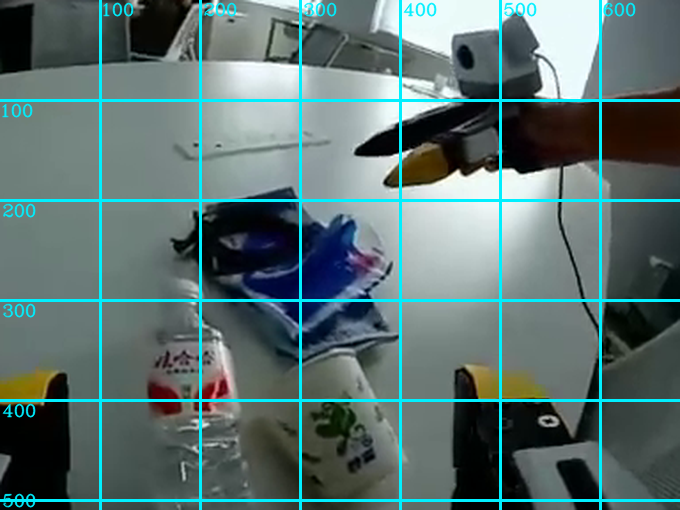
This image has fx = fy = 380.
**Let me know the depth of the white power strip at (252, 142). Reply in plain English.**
I'd say 56.2 centimeters.

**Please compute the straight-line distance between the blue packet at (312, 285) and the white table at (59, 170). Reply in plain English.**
roughly 34.1 centimeters

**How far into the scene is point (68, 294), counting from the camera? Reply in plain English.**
I'd estimate 24.1 centimeters.

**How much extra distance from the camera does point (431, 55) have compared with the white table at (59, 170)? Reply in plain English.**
208.7 centimeters more distance.

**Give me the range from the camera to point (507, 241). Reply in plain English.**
About 56.6 centimeters from the camera.

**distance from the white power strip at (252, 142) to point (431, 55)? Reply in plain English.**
Best guess: 241.9 centimeters.

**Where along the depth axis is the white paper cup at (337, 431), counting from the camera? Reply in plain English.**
I'd estimate 18.6 centimeters.

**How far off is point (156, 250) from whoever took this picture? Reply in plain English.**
Roughly 31.6 centimeters.

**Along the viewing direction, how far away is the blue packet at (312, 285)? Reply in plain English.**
I'd say 31.3 centimeters.

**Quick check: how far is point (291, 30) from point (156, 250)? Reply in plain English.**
My estimate is 319.3 centimeters.

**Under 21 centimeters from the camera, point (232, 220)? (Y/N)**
N.

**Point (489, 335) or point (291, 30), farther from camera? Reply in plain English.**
Point (291, 30) is deeper.

